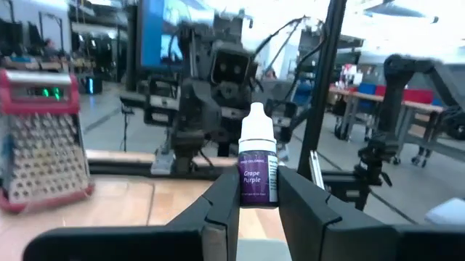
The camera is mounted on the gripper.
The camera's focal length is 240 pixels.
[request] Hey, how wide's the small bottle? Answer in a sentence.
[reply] It's about 0.016 meters across.
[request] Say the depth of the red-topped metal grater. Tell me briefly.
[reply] Close to 0.435 meters.
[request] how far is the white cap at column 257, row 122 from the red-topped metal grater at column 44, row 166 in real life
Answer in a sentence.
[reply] They're about 0.494 meters apart.
